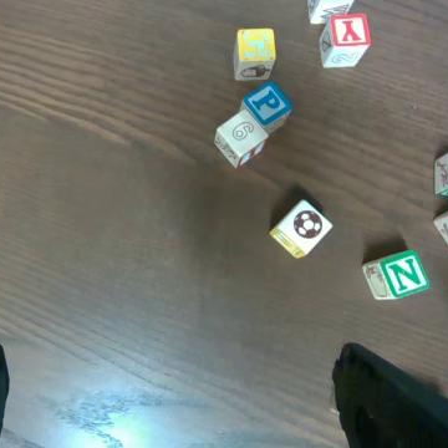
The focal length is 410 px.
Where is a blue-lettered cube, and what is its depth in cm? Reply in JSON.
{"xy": [268, 105], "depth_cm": 32.3}
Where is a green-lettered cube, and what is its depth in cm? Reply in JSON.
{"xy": [395, 274], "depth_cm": 29.3}
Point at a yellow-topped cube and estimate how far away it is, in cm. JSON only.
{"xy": [254, 51], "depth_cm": 33.4}
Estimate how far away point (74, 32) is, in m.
0.380
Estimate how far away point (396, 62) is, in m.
0.360
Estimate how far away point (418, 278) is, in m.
0.291
